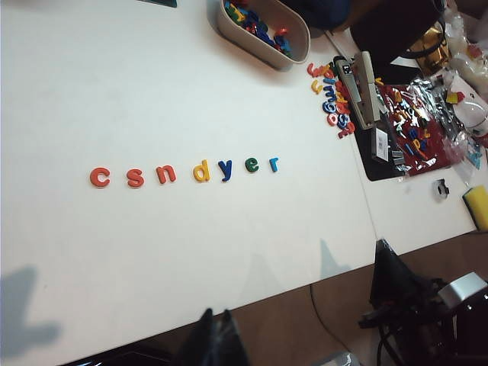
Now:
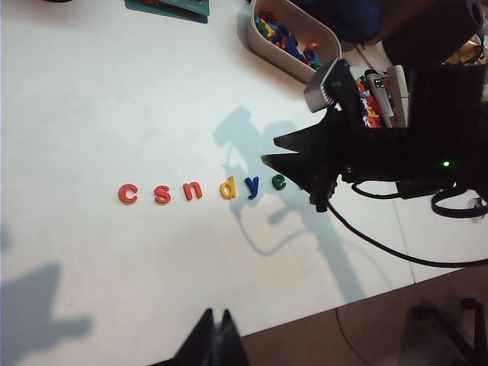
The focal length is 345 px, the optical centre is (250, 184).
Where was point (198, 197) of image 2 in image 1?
[172, 180]
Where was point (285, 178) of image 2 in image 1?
[258, 162]
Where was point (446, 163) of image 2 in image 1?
moved
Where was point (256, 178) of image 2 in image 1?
[229, 162]
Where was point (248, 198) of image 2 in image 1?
[222, 181]
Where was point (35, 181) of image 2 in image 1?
[3, 165]
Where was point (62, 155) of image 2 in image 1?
[31, 139]
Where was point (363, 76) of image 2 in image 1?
[332, 62]
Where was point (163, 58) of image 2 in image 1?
[132, 41]
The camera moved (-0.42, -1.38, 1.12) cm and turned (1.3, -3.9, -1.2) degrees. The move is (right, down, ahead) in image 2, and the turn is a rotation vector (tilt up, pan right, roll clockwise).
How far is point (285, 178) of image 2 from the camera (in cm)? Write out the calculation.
In image 1: (258, 162)
Lens distortion: small
With the camera's turn undone = (258, 162) rotated by (-1.3, 3.9, 1.2) degrees = (282, 170)
Shift in y = 170 - 178 = -8 px, too small to triangulate
Depth by eye: about 56.3 cm
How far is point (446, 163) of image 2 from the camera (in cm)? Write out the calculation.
In image 1: it moved, so can't triangulate
Depth by eye: about 32.1 cm
